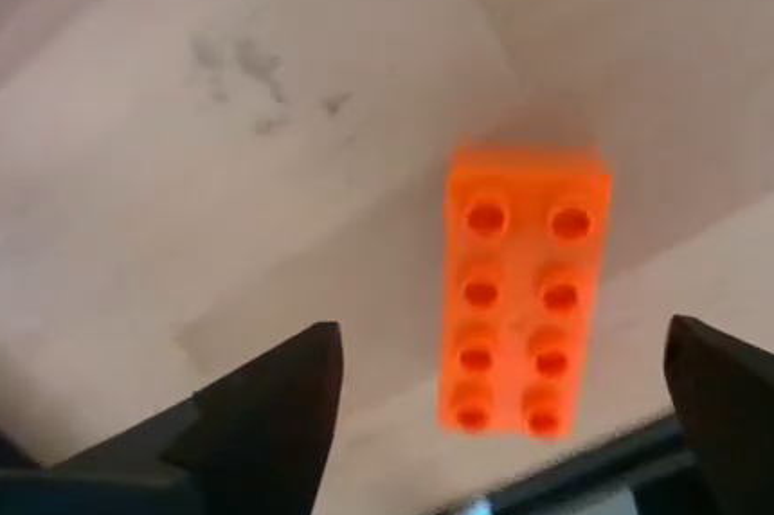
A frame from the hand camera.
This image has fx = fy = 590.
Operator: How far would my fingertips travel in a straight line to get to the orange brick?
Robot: 32 millimetres
